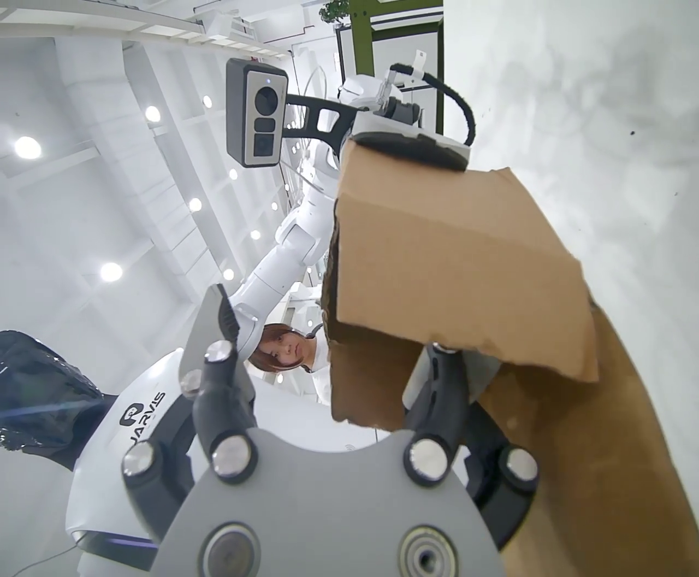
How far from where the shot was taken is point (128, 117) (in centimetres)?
358.7

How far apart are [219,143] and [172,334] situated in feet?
12.448

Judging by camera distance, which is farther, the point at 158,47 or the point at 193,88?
the point at 193,88

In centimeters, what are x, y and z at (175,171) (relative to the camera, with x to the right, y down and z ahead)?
(-292.5, -178.9, 445.3)

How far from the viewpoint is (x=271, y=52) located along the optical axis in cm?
538.4

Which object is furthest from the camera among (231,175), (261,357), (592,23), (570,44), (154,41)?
(231,175)

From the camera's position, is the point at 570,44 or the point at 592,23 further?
the point at 570,44

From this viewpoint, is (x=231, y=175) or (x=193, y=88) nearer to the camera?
(x=193, y=88)

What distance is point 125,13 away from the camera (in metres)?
2.847

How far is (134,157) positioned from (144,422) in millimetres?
4755

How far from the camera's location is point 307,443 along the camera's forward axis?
36.4 centimetres

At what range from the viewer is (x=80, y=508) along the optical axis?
0.269m

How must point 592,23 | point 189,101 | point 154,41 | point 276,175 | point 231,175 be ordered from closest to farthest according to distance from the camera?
point 592,23
point 154,41
point 189,101
point 231,175
point 276,175

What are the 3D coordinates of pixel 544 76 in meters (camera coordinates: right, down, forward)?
(0.185, -0.179, 0.214)

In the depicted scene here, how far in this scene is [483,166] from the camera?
375 millimetres

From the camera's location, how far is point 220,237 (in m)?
5.129

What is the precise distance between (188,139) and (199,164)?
432 mm

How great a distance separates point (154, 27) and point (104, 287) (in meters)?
3.736

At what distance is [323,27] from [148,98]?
3563 mm

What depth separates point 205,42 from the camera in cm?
443.6

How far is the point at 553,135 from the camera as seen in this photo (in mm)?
218

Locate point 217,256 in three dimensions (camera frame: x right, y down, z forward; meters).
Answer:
(-2.549, -0.356, 5.283)

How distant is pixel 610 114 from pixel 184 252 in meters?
5.112
